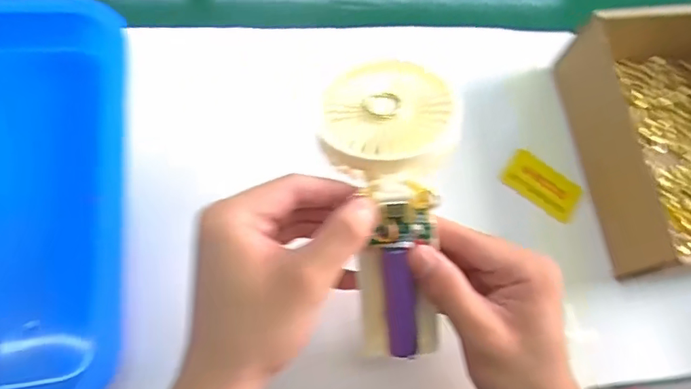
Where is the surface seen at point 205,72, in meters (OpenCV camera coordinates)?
(-0.115, -0.100, 0.428)

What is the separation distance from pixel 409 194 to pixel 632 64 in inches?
12.64

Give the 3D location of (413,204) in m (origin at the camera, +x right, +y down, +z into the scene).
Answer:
(0.038, 0.006, 0.294)

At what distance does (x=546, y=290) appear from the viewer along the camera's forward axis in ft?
0.965

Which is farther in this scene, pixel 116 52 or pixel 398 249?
pixel 116 52

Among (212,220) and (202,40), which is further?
(202,40)

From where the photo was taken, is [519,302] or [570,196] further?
[570,196]

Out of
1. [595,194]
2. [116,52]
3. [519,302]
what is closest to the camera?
[519,302]

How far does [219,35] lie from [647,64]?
389mm

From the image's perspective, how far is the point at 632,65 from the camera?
483 millimetres

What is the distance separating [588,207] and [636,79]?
0.463ft

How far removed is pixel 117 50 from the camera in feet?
1.277

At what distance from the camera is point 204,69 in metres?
0.430

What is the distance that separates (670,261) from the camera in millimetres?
359

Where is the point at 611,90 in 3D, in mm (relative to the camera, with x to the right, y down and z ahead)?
(203, -79, 399)

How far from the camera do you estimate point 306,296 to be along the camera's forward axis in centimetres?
25.3

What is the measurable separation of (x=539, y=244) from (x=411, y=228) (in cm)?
18.0

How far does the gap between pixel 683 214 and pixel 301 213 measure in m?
0.321

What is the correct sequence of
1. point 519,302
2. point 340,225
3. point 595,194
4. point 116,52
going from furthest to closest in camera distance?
point 595,194 → point 116,52 → point 519,302 → point 340,225

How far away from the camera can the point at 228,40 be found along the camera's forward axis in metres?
0.455

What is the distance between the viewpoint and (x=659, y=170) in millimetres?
444

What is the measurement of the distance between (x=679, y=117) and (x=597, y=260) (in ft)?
0.529

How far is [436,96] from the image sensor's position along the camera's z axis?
1.052 feet
